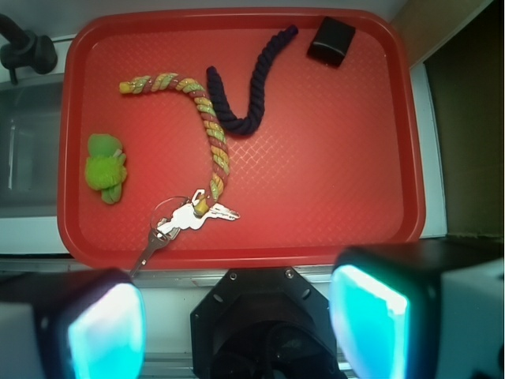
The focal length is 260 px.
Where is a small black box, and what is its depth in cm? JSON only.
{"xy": [330, 41], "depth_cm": 30.1}
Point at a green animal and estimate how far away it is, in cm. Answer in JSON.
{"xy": [107, 167], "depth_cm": 28.7}
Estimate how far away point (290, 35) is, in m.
0.315
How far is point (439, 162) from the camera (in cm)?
31.8
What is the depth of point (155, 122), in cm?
30.9
